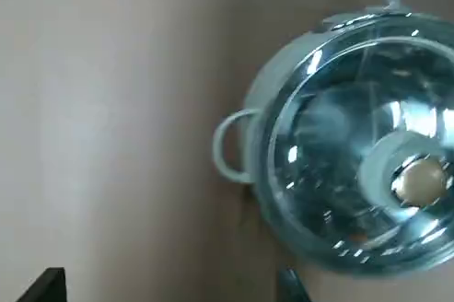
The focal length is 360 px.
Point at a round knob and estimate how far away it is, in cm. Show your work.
Pixel: (420, 181)
Edges: (401, 199), (442, 167)
Size in the image = √((442 − 401)² + (199 − 167)²) = 52 px
Real size ≈ 3.6 cm
Depth = focal length × real size / size in the image = 360 × 3.6 / 52 = 24.9 cm
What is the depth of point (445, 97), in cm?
34.0
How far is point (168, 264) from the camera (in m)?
0.499
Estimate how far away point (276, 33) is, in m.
0.416
